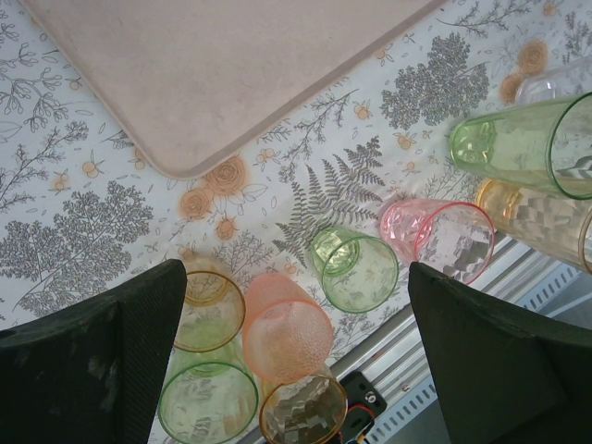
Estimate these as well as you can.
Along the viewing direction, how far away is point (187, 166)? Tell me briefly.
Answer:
Maybe 34.3cm.
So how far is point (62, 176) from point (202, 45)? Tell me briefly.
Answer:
approx 17.2cm
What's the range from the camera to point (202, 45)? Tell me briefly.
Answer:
Depth: 32.3cm.
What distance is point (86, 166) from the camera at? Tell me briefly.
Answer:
32.6cm from the camera.
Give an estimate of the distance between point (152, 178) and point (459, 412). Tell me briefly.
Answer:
31.4cm or so.
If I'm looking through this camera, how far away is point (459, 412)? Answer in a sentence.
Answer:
It's roughly 10.2cm from the lens.
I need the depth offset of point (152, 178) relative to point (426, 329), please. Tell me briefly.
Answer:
21.4cm behind.
